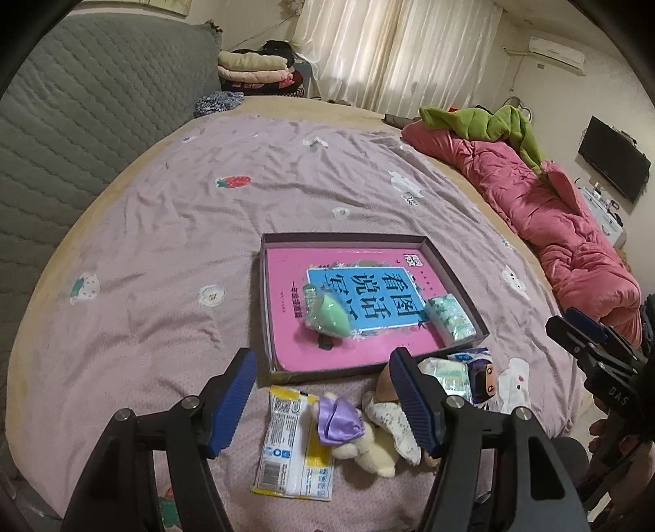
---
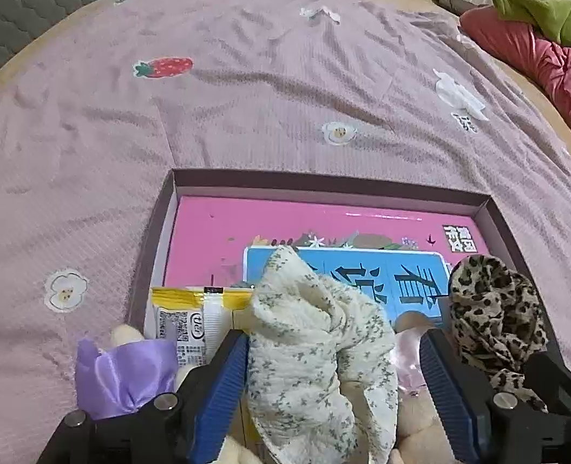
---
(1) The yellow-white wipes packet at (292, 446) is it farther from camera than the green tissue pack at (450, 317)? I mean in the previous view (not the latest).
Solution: No.
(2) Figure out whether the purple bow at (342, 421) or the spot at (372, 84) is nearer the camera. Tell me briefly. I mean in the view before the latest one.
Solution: The purple bow at (342, 421), by the look of it.
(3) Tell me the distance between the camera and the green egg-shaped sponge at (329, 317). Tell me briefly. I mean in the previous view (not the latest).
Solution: It's 27.7 cm away.
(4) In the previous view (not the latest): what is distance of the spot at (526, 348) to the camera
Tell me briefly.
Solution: That's 33.9 cm.
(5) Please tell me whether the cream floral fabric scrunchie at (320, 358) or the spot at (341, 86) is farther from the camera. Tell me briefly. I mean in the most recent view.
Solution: The spot at (341, 86), it's more distant.
